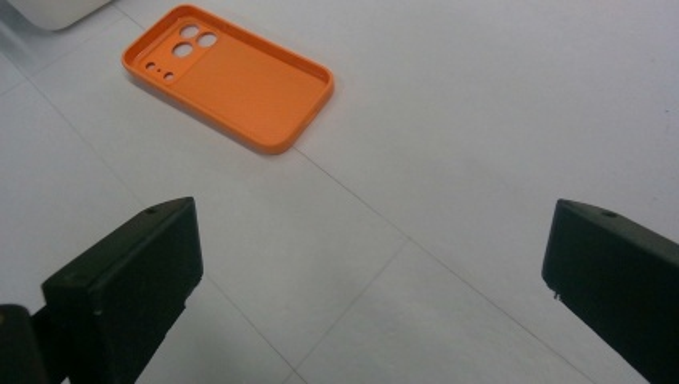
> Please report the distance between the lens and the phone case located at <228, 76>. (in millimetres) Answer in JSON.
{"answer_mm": 257}
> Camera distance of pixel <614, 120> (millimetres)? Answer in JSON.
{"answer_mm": 223}
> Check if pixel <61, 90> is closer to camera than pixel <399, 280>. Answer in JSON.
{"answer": false}
